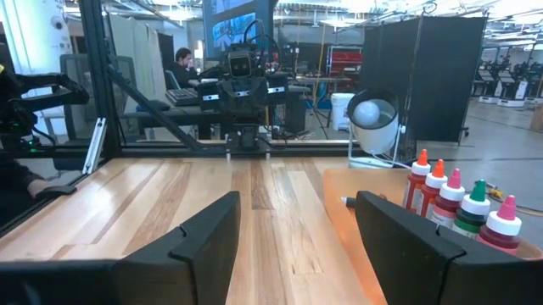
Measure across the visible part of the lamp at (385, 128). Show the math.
Actual size ~ 12.5 cm
Opposite edges: (350, 129), (405, 128)
Size in pixels = sqrt((405 - 350)**2 + (129 - 128)**2) = 55 px
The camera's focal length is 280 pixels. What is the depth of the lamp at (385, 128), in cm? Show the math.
Depth = focal length * actual size / size in pixels = 280 * 12.5 / 55 = 63.6 cm
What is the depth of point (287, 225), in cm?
44.5
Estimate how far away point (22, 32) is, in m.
2.30
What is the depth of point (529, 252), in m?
0.29
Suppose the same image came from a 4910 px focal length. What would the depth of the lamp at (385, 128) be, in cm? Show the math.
Depth = focal length * actual size / size in pixels = 4910 * 12.5 / 55 = 1115.9 cm
